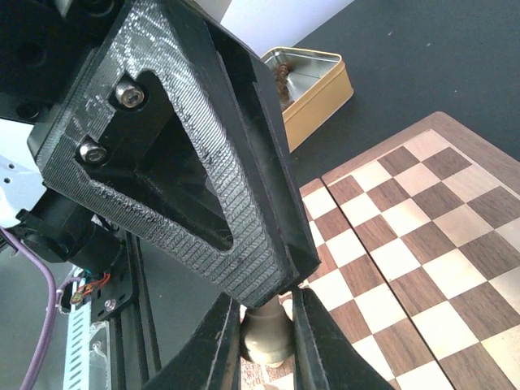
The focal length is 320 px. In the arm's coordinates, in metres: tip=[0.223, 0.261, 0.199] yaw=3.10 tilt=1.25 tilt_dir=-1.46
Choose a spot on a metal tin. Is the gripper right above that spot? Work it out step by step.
Metal tin: pixel (318, 83)
Spot straight below the gripper: (265, 306)
Error right in the image ≈ 0.020 m
Error up in the image ≈ 0.354 m
Image right, in the arm's axes = (cos(yaw), sin(yaw)) = (cos(3.10), sin(3.10)) = (-0.999, 0.042)
Image up, in the arm's axes = (-sin(yaw), cos(yaw)) = (-0.042, -0.999)
Move = error right · image right + error up · image up = 0.020 · (-0.999, 0.042) + 0.354 · (-0.042, -0.999) = (-0.035, -0.353) m
Target = tip + move = (0.223, 0.261) + (-0.035, -0.353) = (0.188, -0.092) m
Distance to move = √((-0.035)² + (-0.353)²) = 0.355 m
Lined up (within 0.02 m)? 0.355 ≥ 0.02, so no
